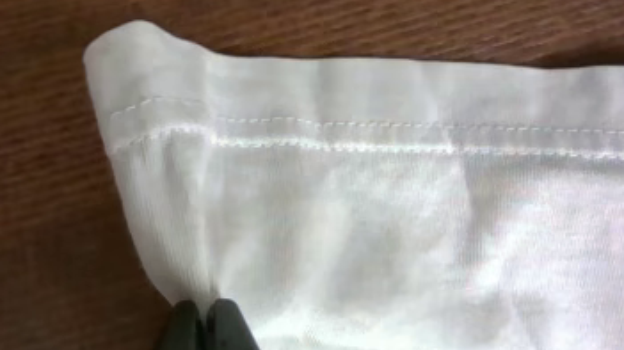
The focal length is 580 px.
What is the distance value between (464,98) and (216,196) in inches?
2.50

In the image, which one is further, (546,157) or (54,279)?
(546,157)

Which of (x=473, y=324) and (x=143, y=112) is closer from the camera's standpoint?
(x=143, y=112)

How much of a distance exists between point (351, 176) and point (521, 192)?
4.1 cm

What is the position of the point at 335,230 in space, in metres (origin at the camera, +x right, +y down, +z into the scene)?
(0.005, 0.012, 0.137)

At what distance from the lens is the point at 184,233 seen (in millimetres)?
121

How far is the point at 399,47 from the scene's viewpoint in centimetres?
14.1

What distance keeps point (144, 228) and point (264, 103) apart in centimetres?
3.9

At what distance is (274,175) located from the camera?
13.4 centimetres

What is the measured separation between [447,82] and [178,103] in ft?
0.210

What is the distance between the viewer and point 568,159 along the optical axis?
150 mm

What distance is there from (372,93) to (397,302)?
4.8cm

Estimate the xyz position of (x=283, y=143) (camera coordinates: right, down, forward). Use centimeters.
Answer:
(-0.7, -0.7, 13.4)

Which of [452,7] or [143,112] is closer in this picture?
[143,112]

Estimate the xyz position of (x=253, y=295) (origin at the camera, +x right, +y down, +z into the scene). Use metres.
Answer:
(-0.013, 0.027, 0.131)

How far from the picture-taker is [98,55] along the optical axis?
4.79 inches

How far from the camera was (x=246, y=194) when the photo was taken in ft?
0.433

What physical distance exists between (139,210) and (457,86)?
0.262 ft

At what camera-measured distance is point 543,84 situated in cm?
14.8

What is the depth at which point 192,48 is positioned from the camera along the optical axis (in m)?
0.128

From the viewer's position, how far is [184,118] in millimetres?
124
